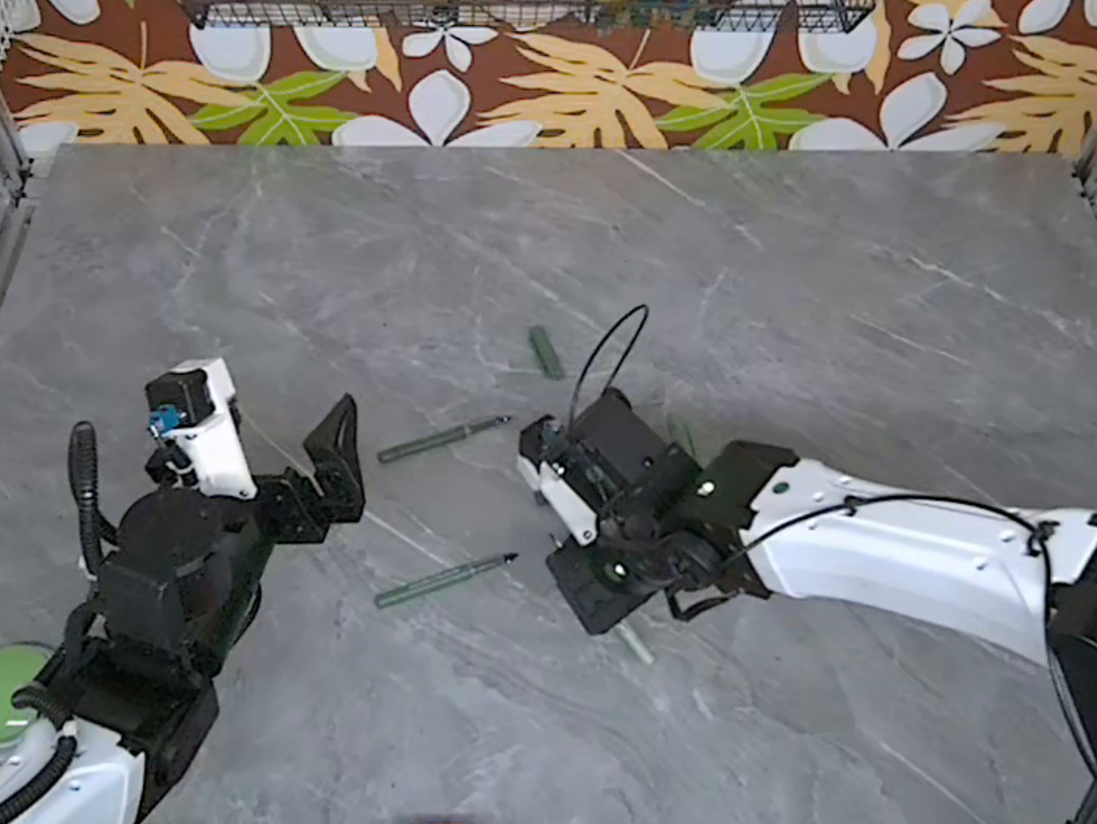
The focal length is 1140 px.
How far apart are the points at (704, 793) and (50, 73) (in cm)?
91.2
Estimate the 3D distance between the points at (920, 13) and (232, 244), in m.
0.726
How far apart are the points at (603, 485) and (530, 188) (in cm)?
55.6
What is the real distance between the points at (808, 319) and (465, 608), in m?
0.438
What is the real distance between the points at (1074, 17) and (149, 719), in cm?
103.5
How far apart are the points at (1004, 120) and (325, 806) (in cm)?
95.2
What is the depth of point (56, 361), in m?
1.076
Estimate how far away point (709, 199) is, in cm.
120.2
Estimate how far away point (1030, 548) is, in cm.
51.3
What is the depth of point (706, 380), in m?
1.057
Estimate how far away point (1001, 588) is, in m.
0.508
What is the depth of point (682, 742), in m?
0.858
